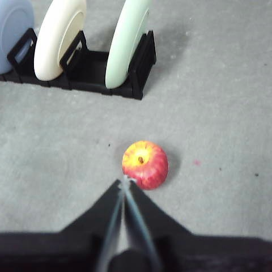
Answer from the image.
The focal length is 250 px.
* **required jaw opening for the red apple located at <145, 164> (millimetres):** 73
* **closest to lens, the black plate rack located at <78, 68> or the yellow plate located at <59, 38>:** yellow plate
